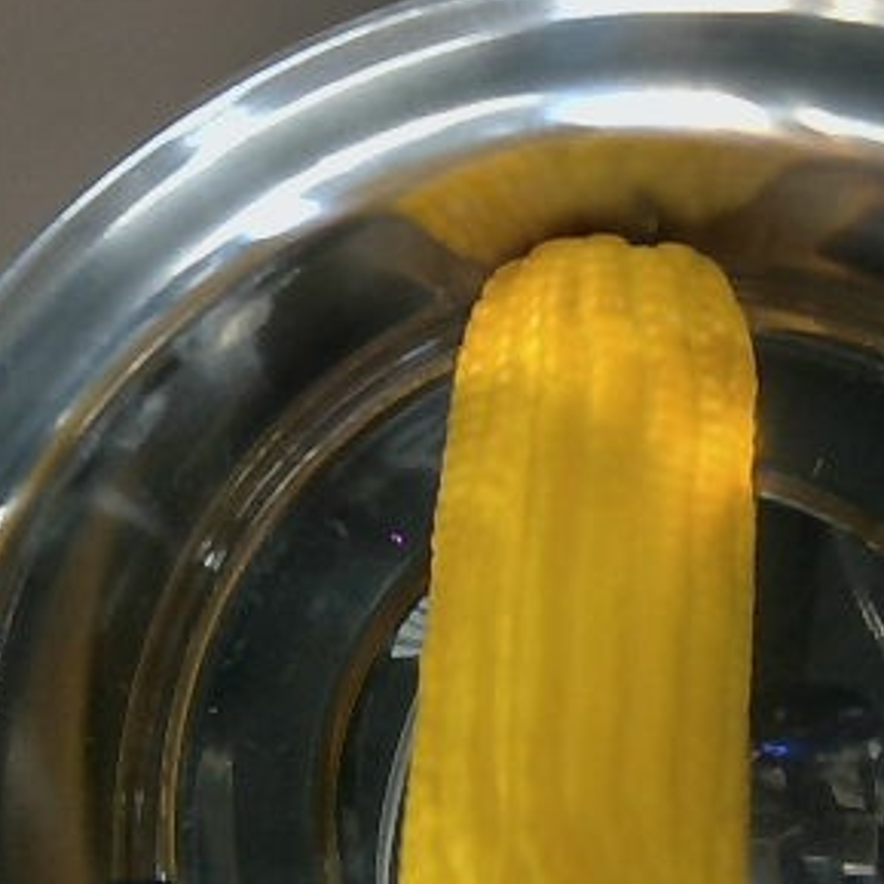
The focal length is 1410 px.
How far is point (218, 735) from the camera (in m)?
0.27
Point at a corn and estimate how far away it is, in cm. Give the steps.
Location: (576, 799)
Endpoints: (419, 689), (746, 707)
Apparent size = √((746 − 419)² + (707 − 689)²) = 327 px
True size ≈ 4.5 cm
Depth = focal length × true size / apparent size = 1410 × 4.5 / 327 = 19.4 cm
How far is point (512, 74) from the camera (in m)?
0.20
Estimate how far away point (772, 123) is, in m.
0.20
